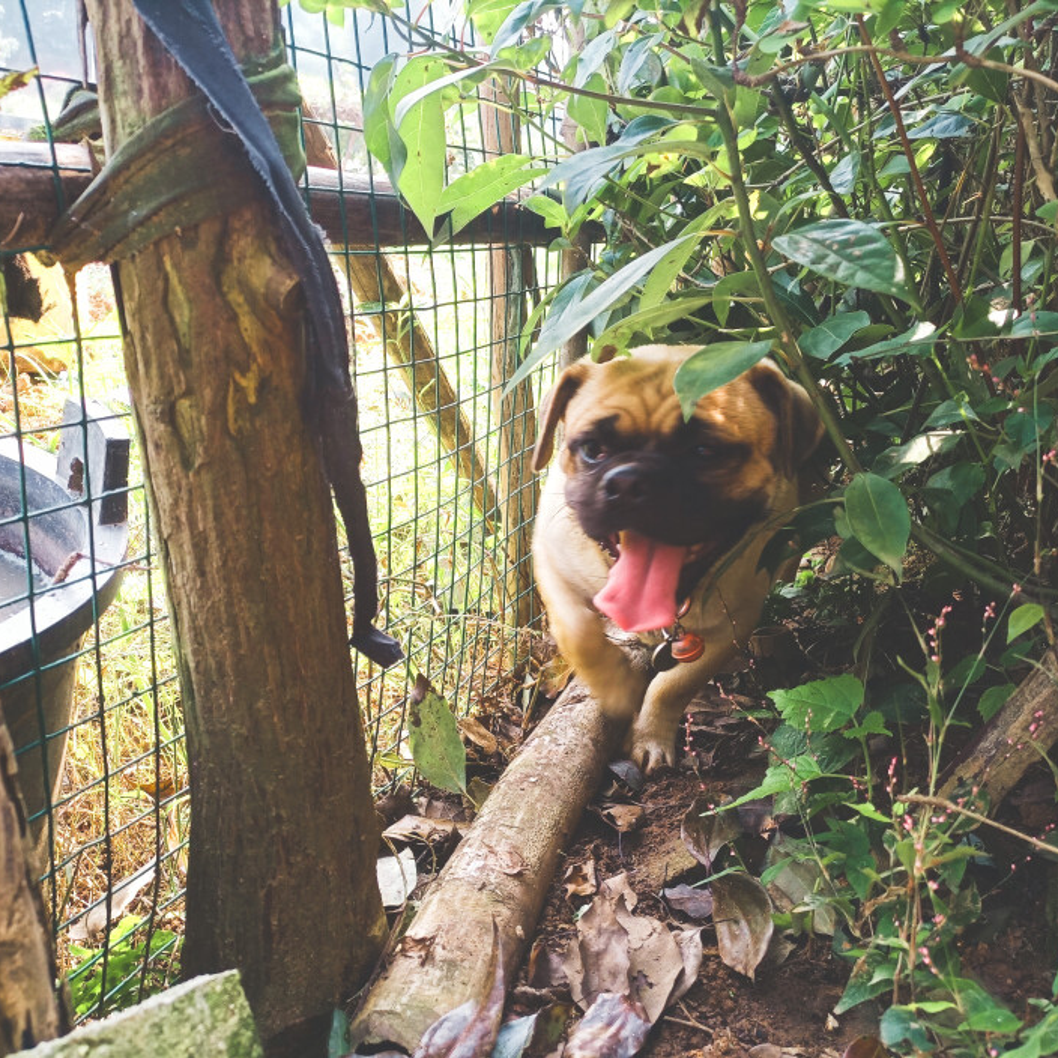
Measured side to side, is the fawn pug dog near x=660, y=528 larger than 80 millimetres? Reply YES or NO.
YES
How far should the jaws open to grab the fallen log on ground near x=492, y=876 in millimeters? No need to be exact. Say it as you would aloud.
Seventy-five millimetres
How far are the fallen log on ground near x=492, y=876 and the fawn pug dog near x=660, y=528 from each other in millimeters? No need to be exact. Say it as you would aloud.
Three hundred three millimetres
